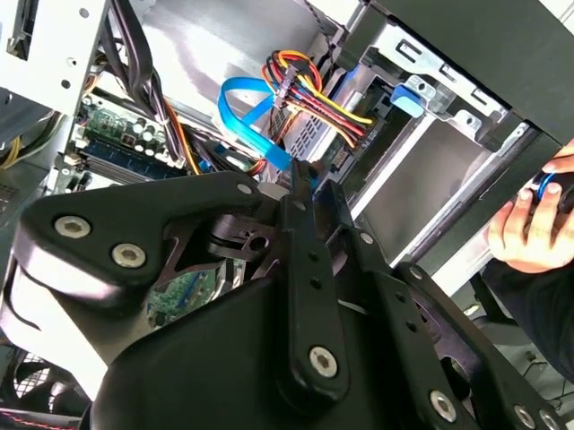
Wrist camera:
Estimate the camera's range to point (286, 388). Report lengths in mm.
63
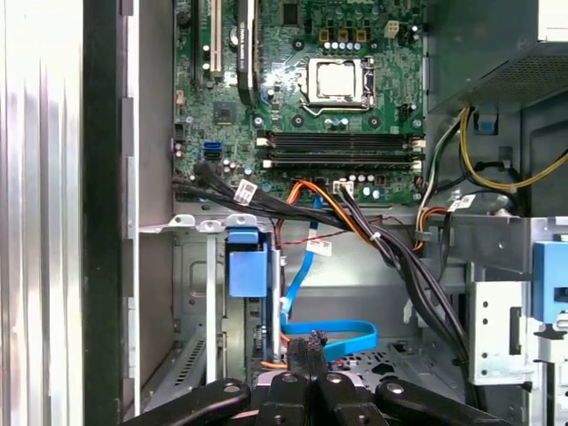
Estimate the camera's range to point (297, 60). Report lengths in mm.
341
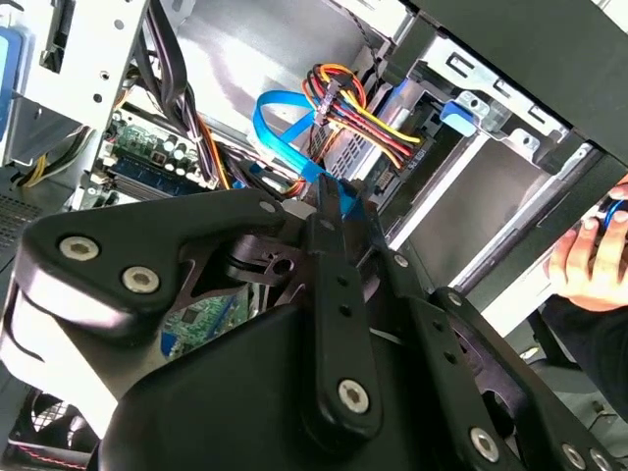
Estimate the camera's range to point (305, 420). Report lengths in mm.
65
